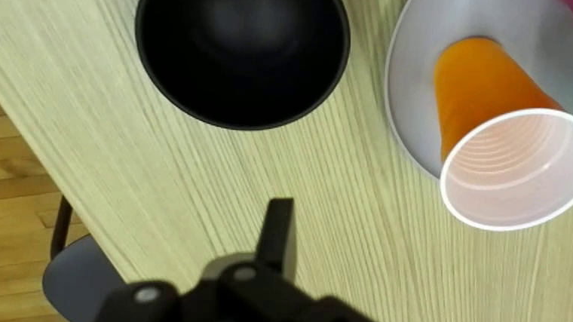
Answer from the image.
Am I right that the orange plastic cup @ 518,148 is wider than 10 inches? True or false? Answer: false
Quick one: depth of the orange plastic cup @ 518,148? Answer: 14.9 inches
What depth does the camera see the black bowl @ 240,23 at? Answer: 14.1 inches
